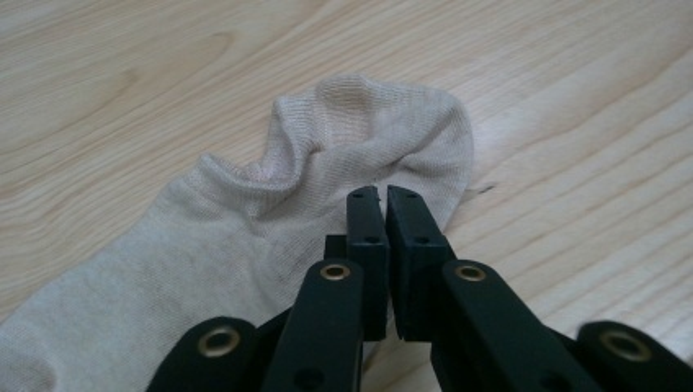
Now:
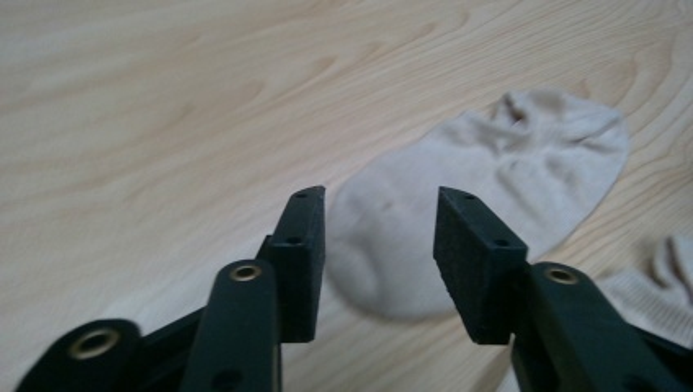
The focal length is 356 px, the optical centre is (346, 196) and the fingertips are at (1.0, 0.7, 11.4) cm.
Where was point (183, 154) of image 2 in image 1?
[124, 144]
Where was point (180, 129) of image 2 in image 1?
[121, 107]
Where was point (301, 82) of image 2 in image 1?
[286, 29]
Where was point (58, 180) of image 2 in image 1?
out of view
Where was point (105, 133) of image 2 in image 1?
[22, 116]
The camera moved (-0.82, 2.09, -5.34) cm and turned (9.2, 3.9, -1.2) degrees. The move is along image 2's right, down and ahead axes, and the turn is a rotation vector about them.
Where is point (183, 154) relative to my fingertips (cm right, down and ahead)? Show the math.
Same point in image 1: (124, 144)
Lens distortion: small
Without the rotation = (124, 144) rotated by (-9.2, -3.9, 1.2) degrees = (92, 195)
Disparity in x = 92 - 183 = -91 px
Pixels from centre = 92 - 346 = -254 px
Depth = (focal length · move right - pixels from centre · move ahead) / disparity = (356 · (-0.82) - (-254) · (-5.34)) / (-91) = (-291.92 - 1356.36) / (-91) = -1648.28 / (-91) = 18.1 cm
Right of the camera = (x - centre x) · depth / focal length = (183 - 346) · 18.1 / 356 = -8.3 cm
Down from the camera = (y - centre y) · depth / focal length = (154 - 196) · 18.1 / 356 = -2.1 cm
From the fingertips = (right, down, depth) - fingertips = (-8.3, -2.1, 18.1) - (1.0, 0.7, 11.4) = (-9.3, -2.8, 6.7) cm
Between the fingers? no
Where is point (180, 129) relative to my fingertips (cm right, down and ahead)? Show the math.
Same point in image 1: (121, 107)
Lens distortion: small
Without the rotation = (121, 107) rotated by (-9.2, -3.9, 1.2) degrees = (94, 158)
Disparity in x = 94 - 180 = -86 px
Pixels from centre = 94 - 346 = -252 px
Depth = (focal length · move right - pixels from centre · move ahead) / disparity = (356 · (-0.82) - (-252) · (-5.34)) / (-86) = (-291.92 - 1345.68) / (-86) = -1637.6 / (-86) = 19.0 cm
Right of the camera = (x - centre x) · depth / focal length = (180 - 346) · 19.0 / 356 = -8.9 cm
Down from the camera = (y - centre y) · depth / focal length = (129 - 196) · 19.0 / 356 = -3.6 cm
From the fingertips = (right, down, depth) - fingertips = (-8.9, -3.6, 19.0) - (1.0, 0.7, 11.4) = (-9.9, -4.3, 7.6) cm
Between the fingers? no
